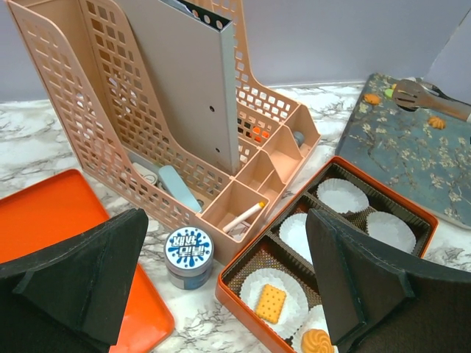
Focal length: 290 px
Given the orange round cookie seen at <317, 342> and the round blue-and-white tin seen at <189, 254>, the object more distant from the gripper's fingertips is the orange round cookie.
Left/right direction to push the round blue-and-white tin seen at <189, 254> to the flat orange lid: left.
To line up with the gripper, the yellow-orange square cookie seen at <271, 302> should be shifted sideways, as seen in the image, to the left.
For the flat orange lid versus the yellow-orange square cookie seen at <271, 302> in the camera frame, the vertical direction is up.
